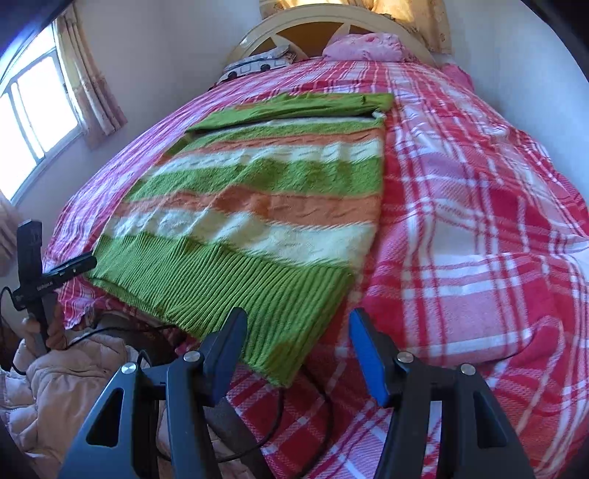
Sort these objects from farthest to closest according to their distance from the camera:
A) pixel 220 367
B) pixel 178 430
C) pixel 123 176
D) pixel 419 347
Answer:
pixel 123 176 → pixel 419 347 → pixel 220 367 → pixel 178 430

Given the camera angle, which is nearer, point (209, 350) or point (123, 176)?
point (209, 350)

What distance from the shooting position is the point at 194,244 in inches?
7.87

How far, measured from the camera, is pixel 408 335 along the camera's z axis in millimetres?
112

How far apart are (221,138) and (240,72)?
1.560 metres

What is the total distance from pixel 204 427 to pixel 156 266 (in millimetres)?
194

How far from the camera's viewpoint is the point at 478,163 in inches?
6.98

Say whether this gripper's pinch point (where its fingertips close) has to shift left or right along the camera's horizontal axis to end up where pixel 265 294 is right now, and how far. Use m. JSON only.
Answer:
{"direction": "left", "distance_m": 0.021}

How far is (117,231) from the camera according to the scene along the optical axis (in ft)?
0.896

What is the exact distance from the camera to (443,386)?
5.7cm

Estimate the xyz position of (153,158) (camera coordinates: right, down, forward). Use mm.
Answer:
(-357, -238, 447)

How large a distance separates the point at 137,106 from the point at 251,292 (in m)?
2.252

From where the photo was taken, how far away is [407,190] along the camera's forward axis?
178 mm

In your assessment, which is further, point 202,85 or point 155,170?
point 202,85

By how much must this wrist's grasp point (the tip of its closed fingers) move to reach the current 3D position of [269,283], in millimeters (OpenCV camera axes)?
(-19, -17, 22)

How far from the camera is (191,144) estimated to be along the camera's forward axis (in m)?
0.371

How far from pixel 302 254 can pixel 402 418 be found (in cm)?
12.7

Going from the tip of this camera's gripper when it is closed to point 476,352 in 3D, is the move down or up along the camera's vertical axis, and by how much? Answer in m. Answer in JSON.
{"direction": "down", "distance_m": 0.019}

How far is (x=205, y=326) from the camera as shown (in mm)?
142

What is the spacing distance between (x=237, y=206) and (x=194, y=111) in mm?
813

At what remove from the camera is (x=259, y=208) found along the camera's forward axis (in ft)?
0.677

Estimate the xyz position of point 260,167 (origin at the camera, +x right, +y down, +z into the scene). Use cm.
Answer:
(-4.1, -9.8, 23.9)

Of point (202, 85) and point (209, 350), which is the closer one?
point (209, 350)

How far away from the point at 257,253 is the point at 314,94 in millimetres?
468

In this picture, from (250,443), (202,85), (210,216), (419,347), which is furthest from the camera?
(202,85)

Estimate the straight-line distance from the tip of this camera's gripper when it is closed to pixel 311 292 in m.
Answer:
0.017

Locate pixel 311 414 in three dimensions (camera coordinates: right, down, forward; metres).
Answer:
(0.012, 0.130, 0.151)
